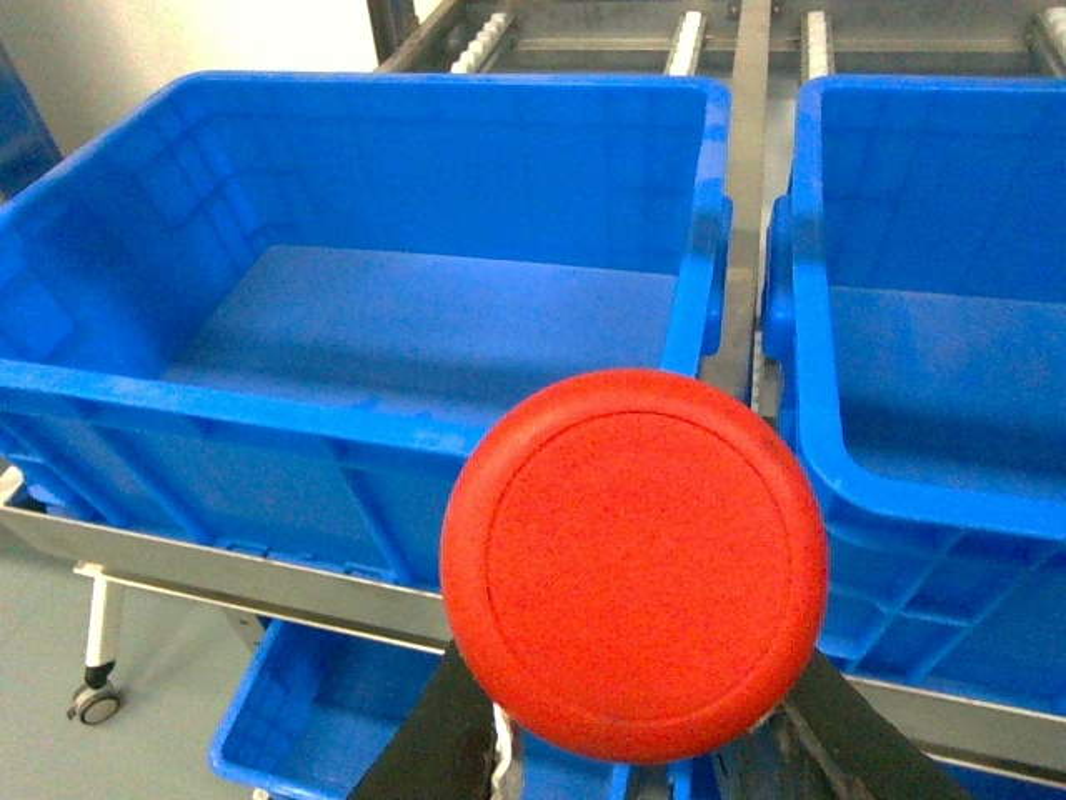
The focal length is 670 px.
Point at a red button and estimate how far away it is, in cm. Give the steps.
Position in the image: (633, 565)
Edges: (634, 369), (634, 762)
Size in the image = 762 − 369 = 393 px
True size ≈ 3.8 cm
Distance from the camera = focal length × true size / size in the image = 670 × 3.8 / 393 = 6.5 cm
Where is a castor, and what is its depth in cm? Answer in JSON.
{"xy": [94, 705], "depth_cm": 106.4}
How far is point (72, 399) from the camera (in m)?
0.301
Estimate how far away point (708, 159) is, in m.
0.373
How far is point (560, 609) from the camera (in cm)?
6.0
